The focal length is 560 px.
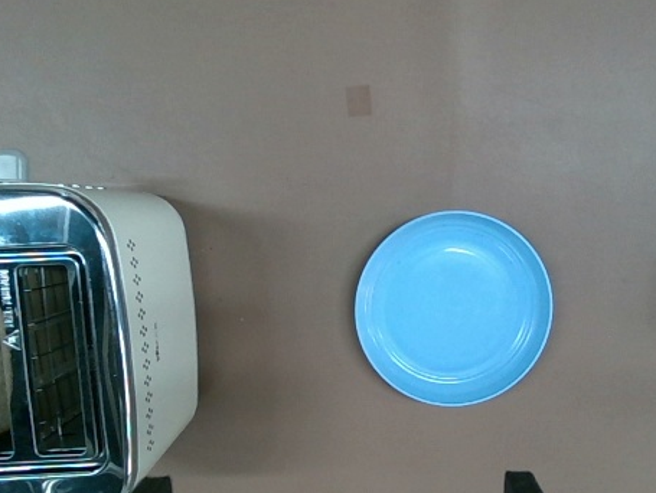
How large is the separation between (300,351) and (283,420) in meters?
0.077

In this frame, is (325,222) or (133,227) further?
(325,222)

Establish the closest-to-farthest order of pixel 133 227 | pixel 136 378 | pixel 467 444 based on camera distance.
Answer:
pixel 136 378 < pixel 133 227 < pixel 467 444

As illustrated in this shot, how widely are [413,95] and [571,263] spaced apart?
23.6 cm

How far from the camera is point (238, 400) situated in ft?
1.929

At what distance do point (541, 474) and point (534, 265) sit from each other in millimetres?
232

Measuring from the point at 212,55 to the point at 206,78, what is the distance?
0.075 ft

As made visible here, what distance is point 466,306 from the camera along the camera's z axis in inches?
22.06

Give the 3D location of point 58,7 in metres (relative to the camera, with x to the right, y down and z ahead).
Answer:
(-0.258, -0.229, 0.571)

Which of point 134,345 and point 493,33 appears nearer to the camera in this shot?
point 134,345

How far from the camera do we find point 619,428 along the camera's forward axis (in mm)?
567

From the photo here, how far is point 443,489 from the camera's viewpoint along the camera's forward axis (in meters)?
0.582

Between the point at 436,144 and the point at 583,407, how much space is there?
0.319 meters

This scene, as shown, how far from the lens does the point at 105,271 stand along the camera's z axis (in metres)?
0.404

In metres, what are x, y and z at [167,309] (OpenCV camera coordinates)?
(-0.137, 0.054, 0.491)

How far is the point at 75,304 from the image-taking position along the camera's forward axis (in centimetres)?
40.9

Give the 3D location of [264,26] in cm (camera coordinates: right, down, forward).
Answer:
(-6.1, -21.3, 56.1)

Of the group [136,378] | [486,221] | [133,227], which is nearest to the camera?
[136,378]

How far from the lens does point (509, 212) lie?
559 mm

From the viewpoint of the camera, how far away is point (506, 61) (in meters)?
0.549

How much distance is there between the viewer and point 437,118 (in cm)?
55.7

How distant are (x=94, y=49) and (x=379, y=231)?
329mm

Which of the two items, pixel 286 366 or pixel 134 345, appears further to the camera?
pixel 286 366
